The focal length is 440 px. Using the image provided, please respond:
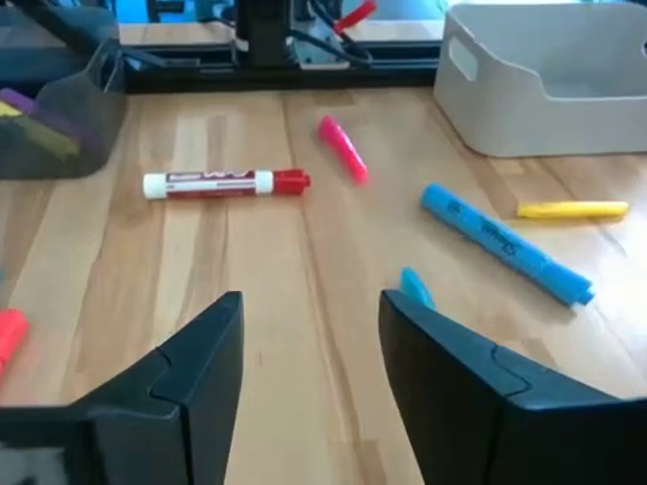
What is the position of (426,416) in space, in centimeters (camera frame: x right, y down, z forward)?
(1.9, 3.3, 8.5)

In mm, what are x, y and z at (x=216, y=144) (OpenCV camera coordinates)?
(-93, -84, 369)

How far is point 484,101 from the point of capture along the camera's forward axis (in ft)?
1.192

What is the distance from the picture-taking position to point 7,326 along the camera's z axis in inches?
8.51

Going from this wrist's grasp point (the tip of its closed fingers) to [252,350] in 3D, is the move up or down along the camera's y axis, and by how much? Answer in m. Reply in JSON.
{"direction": "down", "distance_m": 0.042}

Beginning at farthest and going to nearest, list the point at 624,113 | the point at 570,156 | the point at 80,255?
the point at 570,156 > the point at 624,113 > the point at 80,255

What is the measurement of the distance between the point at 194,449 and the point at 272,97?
1.353ft

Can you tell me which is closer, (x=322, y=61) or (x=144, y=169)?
(x=144, y=169)

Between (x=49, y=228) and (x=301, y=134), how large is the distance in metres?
0.218

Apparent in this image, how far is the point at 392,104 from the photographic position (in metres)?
0.443

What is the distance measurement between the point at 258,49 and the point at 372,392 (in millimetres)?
335

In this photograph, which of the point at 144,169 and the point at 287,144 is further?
the point at 287,144

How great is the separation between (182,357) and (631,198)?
1.309 ft

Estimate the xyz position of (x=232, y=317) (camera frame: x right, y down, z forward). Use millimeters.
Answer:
(-18, 15, 86)

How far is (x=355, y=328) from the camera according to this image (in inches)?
10.08

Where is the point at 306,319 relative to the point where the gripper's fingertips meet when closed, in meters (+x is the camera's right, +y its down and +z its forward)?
(-0.009, 0.027, 0.147)

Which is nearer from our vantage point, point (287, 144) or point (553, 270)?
point (553, 270)

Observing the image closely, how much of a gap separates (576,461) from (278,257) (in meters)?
0.243

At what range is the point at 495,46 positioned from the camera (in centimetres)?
44.5

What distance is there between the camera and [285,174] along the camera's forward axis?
1.059 feet

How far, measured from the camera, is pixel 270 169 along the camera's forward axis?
352 millimetres

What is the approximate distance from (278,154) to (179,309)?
168 mm

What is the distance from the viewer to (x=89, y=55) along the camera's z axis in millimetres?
367

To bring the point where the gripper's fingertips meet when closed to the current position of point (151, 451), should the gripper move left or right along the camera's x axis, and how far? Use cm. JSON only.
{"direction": "left", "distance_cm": 1.7}

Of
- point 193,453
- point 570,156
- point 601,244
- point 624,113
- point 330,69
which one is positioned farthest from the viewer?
point 330,69

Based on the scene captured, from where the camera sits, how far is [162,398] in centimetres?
5.6

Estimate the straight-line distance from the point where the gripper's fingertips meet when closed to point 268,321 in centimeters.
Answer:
14.9
